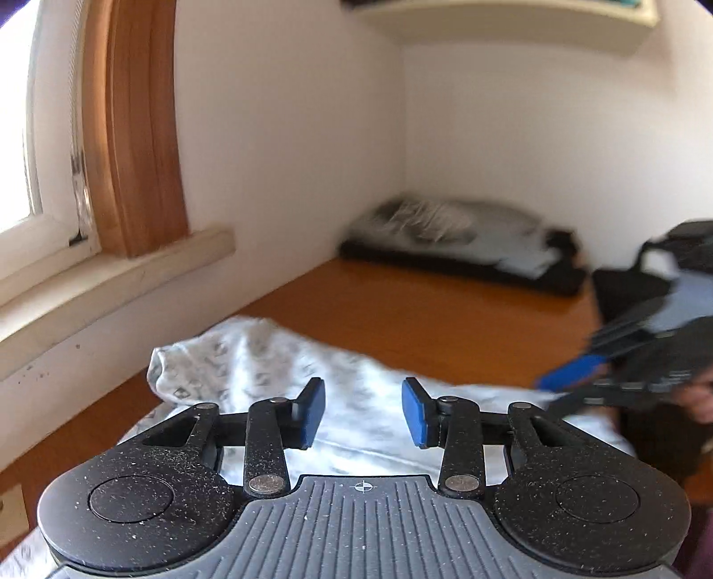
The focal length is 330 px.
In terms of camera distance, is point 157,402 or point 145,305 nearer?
point 157,402

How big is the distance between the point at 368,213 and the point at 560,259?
1.141 ft

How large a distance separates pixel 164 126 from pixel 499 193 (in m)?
0.679

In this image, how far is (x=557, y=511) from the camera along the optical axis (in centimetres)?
4.7

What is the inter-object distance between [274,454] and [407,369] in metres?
0.229

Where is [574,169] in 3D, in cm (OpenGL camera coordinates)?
(45.8, 30.2, -59.0)

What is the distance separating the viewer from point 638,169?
509 millimetres

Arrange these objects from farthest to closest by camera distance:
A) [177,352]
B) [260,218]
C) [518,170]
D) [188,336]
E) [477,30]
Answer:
1. [518,170]
2. [477,30]
3. [260,218]
4. [188,336]
5. [177,352]

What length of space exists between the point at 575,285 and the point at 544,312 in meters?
0.085

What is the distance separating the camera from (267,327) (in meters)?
0.264

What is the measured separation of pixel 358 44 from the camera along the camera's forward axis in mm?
489

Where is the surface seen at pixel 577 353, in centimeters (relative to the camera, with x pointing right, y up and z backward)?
(21.3, -4.8, -28.7)

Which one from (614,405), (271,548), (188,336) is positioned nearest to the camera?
(271,548)

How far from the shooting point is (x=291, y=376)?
232 mm

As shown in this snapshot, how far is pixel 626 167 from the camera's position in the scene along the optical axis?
1.719 ft

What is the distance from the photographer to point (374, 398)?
21.5 cm

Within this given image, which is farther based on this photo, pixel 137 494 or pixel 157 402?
pixel 157 402

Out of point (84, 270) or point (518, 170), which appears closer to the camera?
point (84, 270)

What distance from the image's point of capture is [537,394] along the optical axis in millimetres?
229

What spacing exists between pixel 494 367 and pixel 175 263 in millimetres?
308

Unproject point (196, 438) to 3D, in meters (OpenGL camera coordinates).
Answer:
(-0.042, -0.033, -0.071)

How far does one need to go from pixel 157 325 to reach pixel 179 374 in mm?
134

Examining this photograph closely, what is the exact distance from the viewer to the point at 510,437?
8.2 cm
